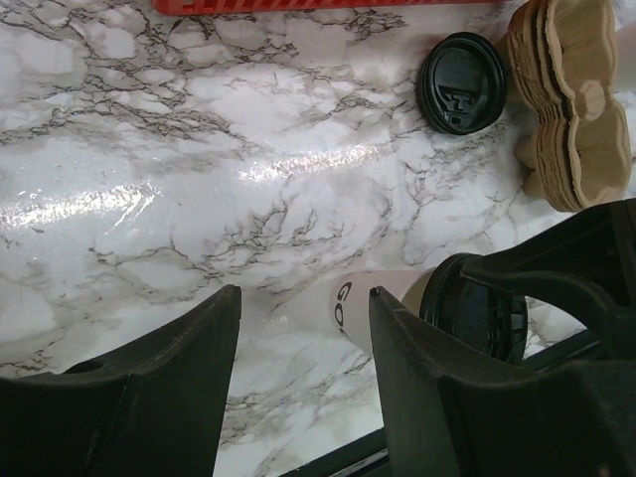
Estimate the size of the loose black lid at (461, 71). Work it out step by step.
Actual span: about 9.4 cm
Endpoints: (459, 134), (463, 32)
Apparent span = sqrt((463 - 459)^2 + (134 - 32)^2) = 102 px
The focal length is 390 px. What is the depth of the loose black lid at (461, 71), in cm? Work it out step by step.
Distance from the camera = focal length * actual span / apparent span = 390 * 9.4 / 102 = 35.9 cm
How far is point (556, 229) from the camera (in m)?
0.195
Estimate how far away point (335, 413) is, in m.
0.353
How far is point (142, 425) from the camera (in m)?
0.068
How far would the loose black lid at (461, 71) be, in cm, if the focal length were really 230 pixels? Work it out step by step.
Distance from the camera = focal length * actual span / apparent span = 230 * 9.4 / 102 = 21.2 cm
